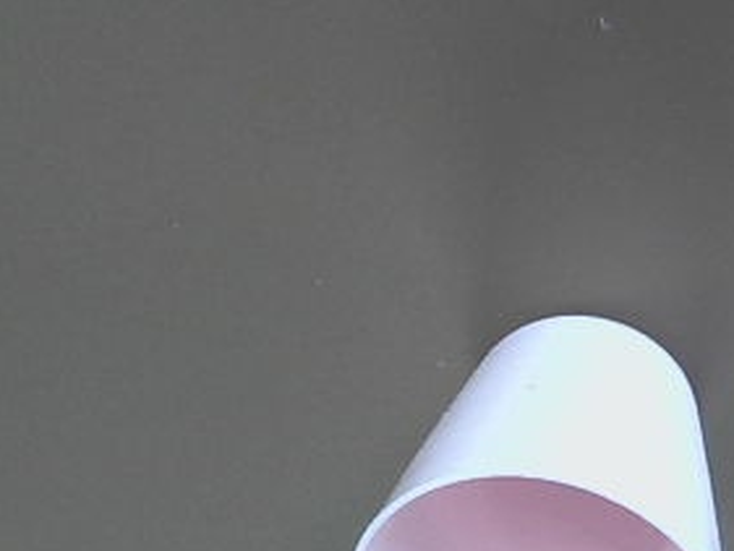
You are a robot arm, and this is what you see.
Question: What is the distance between the camera and the spot at (x=254, y=424)?
Answer: 33.6 cm

Question: Tell me which of the spot at (x=662, y=484) and the spot at (x=233, y=30) is more distant from the lens.
Answer: the spot at (x=233, y=30)

Question: Which is farther out, the spot at (x=709, y=157) or the spot at (x=37, y=202)?
Answer: the spot at (x=37, y=202)

Question: Could you estimate how far the spot at (x=171, y=24) is from the camera?
Answer: 29.1 cm

